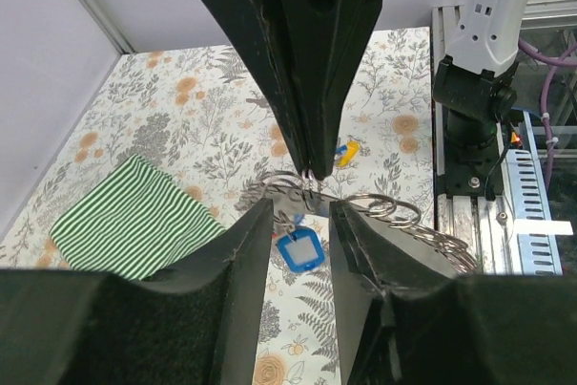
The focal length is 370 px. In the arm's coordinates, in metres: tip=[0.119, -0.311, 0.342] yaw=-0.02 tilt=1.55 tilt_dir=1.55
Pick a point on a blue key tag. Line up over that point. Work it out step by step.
Blue key tag: pixel (299, 246)
Going straight down, the gripper lands at: (370, 361)
Offset right in the picture ~ -0.009 m
Offset up in the picture ~ 0.004 m
Picture right, in the arm's axes = (cos(yaw), sin(yaw)) = (cos(-0.02), sin(-0.02)) = (1.000, -0.020)
Picture up, in the arm's axes = (-sin(yaw), cos(yaw)) = (0.020, 1.000)
Move = offset right * picture right + offset up * picture up = -0.009 * (1.000, -0.020) + 0.004 * (0.020, 1.000) = (-0.009, 0.004) m
Target = tip + move = (0.119, -0.311) + (-0.009, 0.004) = (0.110, -0.307) m
Length of the move = sqrt((-0.009)**2 + 0.004**2) = 0.010 m
Lined up before moving (within 0.02 m)? 0.010 < 0.02, so yes
